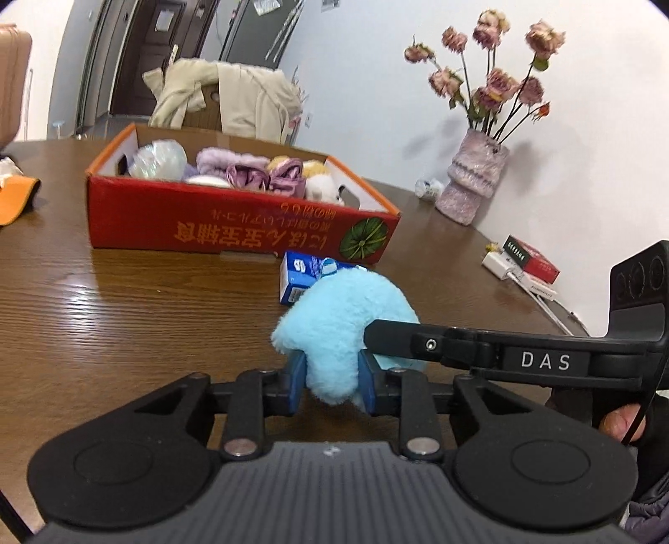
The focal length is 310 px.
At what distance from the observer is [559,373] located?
0.304 ft

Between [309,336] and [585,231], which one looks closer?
[309,336]

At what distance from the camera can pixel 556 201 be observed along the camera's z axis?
0.584 m

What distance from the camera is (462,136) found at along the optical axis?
2.705ft

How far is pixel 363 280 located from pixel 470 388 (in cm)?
9.8

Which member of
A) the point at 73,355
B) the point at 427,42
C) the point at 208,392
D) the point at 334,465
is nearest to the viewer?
the point at 334,465

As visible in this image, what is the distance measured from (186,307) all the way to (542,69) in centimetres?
70.0

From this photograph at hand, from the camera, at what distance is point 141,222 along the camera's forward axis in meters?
0.230

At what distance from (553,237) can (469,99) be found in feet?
1.309

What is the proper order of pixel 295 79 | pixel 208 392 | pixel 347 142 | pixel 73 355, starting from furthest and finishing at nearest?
1. pixel 295 79
2. pixel 347 142
3. pixel 73 355
4. pixel 208 392

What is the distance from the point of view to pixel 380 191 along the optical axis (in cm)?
69.9

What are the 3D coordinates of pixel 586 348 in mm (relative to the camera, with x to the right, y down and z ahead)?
(94, 26, 86)

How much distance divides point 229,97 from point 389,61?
0.710 meters

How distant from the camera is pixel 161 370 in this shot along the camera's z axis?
0.550 feet

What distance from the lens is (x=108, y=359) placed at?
15.5 cm

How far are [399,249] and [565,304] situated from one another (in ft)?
1.502

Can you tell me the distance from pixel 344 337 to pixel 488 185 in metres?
0.700

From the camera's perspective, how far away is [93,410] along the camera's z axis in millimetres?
124

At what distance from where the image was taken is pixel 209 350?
196 millimetres

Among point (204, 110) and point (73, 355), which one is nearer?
point (73, 355)

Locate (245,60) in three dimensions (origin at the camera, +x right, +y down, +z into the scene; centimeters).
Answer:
(-82.0, -201.2, 228.3)

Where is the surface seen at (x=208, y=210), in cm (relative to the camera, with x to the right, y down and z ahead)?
(-10.9, -5.9, 25.1)

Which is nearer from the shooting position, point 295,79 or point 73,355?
point 73,355
